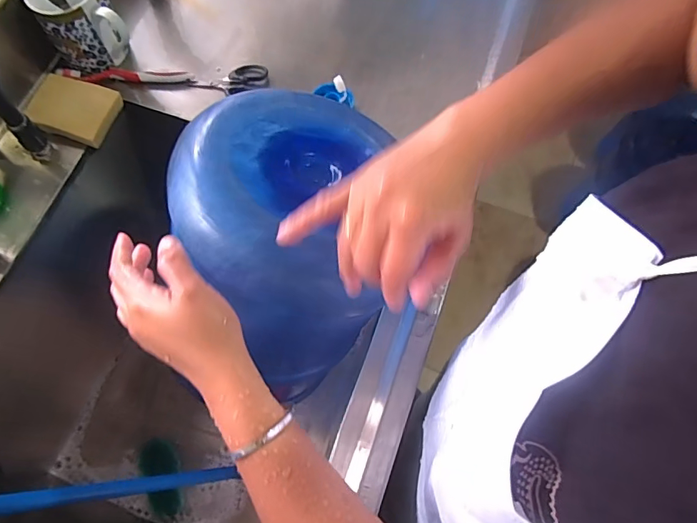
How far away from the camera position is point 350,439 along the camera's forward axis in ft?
1.52

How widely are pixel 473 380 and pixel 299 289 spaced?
5.85 inches

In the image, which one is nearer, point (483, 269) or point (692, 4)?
point (692, 4)

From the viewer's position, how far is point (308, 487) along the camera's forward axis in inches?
11.43

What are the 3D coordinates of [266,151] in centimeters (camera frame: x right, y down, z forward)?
(-7.6, -10.0, 41.6)

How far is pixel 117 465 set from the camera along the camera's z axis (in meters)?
0.71

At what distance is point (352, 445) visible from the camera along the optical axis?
459 mm

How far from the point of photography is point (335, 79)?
0.59m

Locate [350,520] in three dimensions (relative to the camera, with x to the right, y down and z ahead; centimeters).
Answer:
(0.1, 17.2, 29.5)

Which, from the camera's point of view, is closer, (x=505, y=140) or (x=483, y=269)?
(x=505, y=140)

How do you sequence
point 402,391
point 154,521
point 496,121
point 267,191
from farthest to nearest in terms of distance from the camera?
point 154,521, point 402,391, point 267,191, point 496,121

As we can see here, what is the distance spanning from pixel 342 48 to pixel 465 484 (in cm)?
58.1

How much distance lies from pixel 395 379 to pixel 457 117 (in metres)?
0.27

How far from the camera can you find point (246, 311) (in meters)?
0.38

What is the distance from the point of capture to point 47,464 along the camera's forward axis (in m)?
0.75

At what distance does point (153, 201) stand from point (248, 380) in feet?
1.80

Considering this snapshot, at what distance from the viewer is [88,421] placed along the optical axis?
74.2cm

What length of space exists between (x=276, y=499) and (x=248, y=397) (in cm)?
6.8

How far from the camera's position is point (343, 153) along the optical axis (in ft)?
1.48

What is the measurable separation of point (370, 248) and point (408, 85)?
1.371 ft

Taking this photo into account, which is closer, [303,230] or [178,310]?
[178,310]

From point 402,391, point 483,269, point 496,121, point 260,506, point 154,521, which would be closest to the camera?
point 260,506

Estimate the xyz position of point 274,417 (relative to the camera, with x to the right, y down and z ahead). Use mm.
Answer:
(-50, 105, 299)
